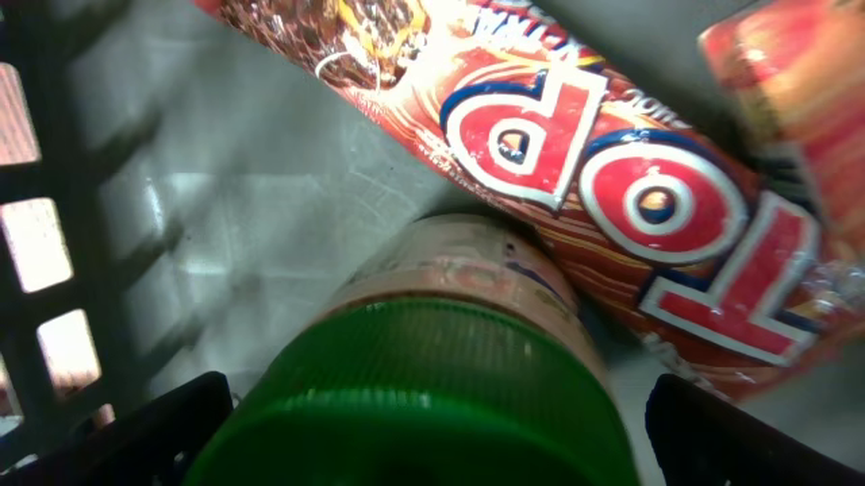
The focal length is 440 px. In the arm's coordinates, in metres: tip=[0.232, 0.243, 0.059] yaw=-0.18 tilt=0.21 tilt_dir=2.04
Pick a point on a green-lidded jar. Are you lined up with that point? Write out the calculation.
Green-lidded jar: at (427, 390)
Where the gripper would land: (449, 315)
Offset right in the picture: about 0.005 m (as if seen from straight overhead; perspective puts the point's pixel left of the landing spot)
Offset up in the picture: about 0.029 m (as if seen from straight overhead; perspective puts the point's pixel below the landing spot)
Picture right, in the arm's axes = (cos(yaw), sin(yaw)) = (cos(-0.18), sin(-0.18)) = (0.984, -0.179)
Picture up, in the arm's axes = (-sin(yaw), cos(yaw)) = (0.179, 0.984)
Move = offset right * picture right + offset up * picture up = 0.005 * (0.984, -0.179) + 0.029 * (0.179, 0.984) = (0.010, 0.028) m
Goal = tip + move = (0.232, 0.243) + (0.010, 0.028) = (0.242, 0.271) m
Distance to move = sqrt(0.010^2 + 0.028^2) = 0.030 m
Lined up (within 0.02 m)? 0.030 >= 0.02, so no
